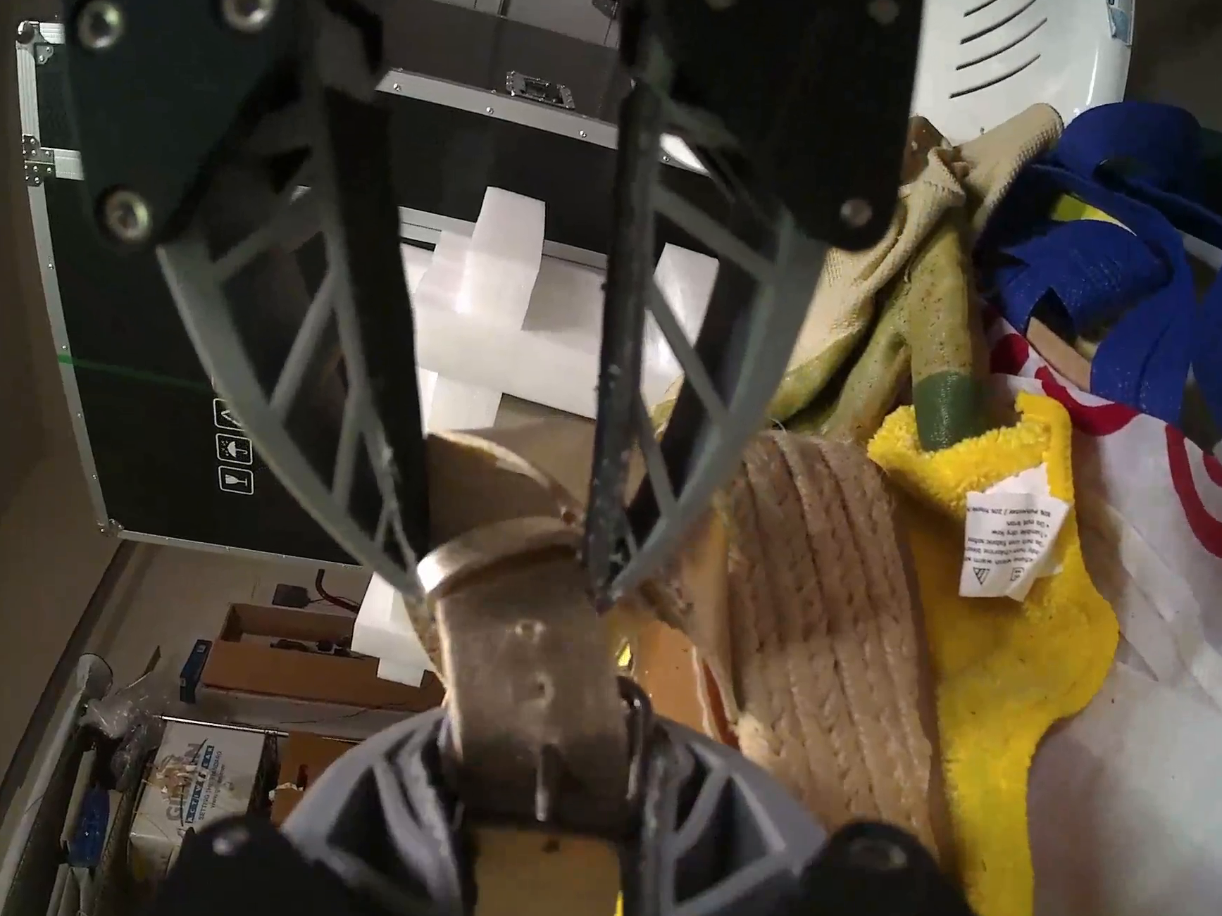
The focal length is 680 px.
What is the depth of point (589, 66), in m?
1.222
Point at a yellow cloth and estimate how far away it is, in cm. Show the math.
Location: (1015, 667)
Edges: (936, 701), (1111, 664)
Size in the image = √((1111 - 936)² + (701 - 664)²) = 179 px
Real size ≈ 3.8 cm
Depth = focal length · real size / size in the image = 680 · 3.8 / 179 = 14.4 cm
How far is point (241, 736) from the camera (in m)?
2.227
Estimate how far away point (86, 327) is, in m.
1.124
